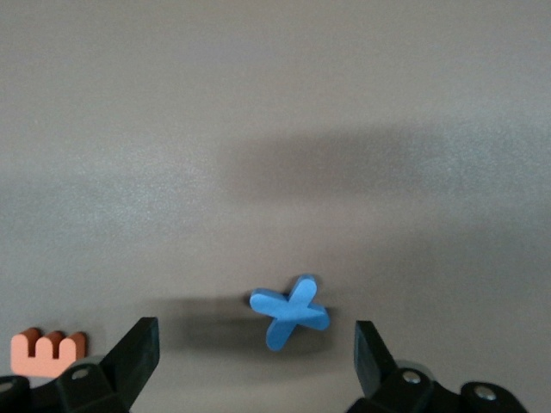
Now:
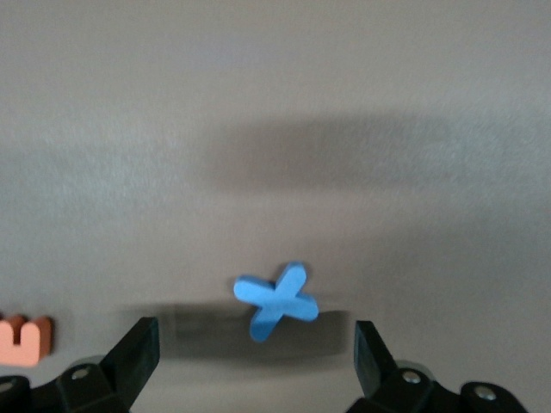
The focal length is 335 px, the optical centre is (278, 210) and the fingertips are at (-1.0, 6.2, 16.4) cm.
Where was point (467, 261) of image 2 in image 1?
[470, 268]
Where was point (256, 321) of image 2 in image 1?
[271, 331]
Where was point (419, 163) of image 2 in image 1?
[418, 177]
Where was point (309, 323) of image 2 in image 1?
[322, 332]
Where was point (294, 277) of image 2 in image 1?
[306, 289]
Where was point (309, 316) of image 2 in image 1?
[321, 325]
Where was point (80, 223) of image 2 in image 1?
[110, 246]
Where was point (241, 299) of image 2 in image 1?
[257, 310]
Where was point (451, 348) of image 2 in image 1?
[460, 353]
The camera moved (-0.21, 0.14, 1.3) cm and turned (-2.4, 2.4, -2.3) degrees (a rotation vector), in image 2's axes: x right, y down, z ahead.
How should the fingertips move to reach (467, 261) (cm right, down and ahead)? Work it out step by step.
Same point in image 1: (470, 268)
Lens distortion: small
With the camera's turn undone = (470, 268) rotated by (2.4, -2.4, 2.3) degrees = (448, 260)
Disparity in x = 448 - 467 = -19 px
Pixels from centre = 448 - 278 = 170 px
Depth = (focal length * move right - pixels from centre * move ahead) / disparity = (335 * (-0.21) - 170 * 1.3) / (-19) = (-70.35 - 221) / (-19) = -291.35 / (-19) = 15.3 cm
Right of the camera ≈ 8.8 cm
Down from the camera ≈ 2.4 cm
Offset = (right, down, depth) - fingertips = (8.8, 2.4, 15.3) - (-1.0, 6.2, 16.4) = (9.8, -3.8, -1.1) cm
Between the fingers? no
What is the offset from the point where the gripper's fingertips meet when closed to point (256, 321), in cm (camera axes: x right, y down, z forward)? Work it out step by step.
Same point in image 1: (271, 331)
Lens distortion: small
With the camera's turn undone = (271, 331) rotated by (2.4, -2.4, 2.3) degrees = (253, 315)
Disparity in y = 315 - 321 = -6 px, too small to triangulate
Estimated depth ≈ 14.9 cm
Right of the camera = (x - centre x) * depth / focal length = (256 - 278) * 14.9 / 335 = -1.0 cm
Down from the camera = (y - centre y) * depth / focal length = (321 - 210) * 14.9 / 335 = 4.9 cm
Offset = (right, down, depth) - fingertips = (-1.0, 4.9, 14.9) - (-1.0, 6.2, 16.4) = (0.0, -1.3, -1.5) cm
Between the fingers? maybe
